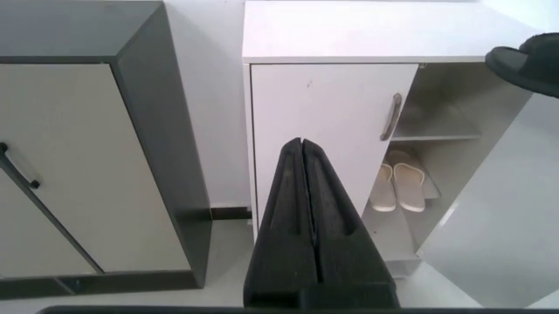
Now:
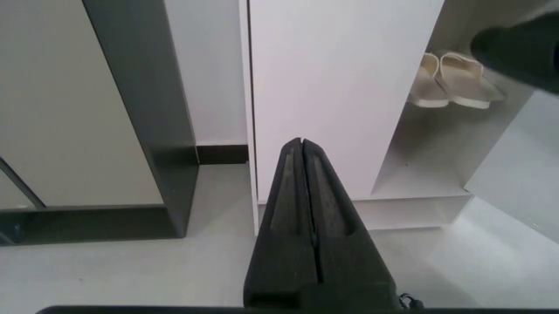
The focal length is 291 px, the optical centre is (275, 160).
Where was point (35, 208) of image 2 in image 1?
[96, 273]
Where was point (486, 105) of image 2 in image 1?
[422, 209]
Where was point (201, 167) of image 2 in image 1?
[214, 222]
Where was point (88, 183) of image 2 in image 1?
[138, 260]
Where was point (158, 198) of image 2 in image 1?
[187, 267]
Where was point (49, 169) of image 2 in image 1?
[112, 253]
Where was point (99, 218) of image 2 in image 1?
[141, 277]
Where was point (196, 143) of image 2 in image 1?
[211, 205]
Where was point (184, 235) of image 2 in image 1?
[203, 286]
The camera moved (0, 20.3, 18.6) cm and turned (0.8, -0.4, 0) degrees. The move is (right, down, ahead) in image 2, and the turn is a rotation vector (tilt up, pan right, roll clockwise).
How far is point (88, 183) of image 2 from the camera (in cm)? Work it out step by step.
In image 1: (138, 260)
Lens distortion: small
Corrected for the turn = (138, 260) rotated by (-0.8, 0.4, 0) degrees = (140, 264)
Parallax in y = 264 - 183 = 81 px
Pixels from centre = 264 - 160 = 104 px
Depth = (focal length * move down - pixels from centre * move ahead) / parallax = (291 * 20.3 - 104 * 18.6) / 81 = (5907.3 - 1934.4) / 81 = 3972.9 / 81 = 49.0 cm
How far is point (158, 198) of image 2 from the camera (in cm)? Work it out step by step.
In image 1: (187, 267)
Lens distortion: small
Corrected for the turn = (187, 267) rotated by (-0.8, 0.4, 0) degrees = (189, 271)
Parallax in y = 271 - 198 = 73 px
Pixels from centre = 271 - 160 = 111 px
Depth = (focal length * move down - pixels from centre * move ahead) / parallax = (291 * 20.3 - 111 * 18.6) / 73 = (5907.3 - 2064.6) / 73 = 3842.7 / 73 = 52.6 cm
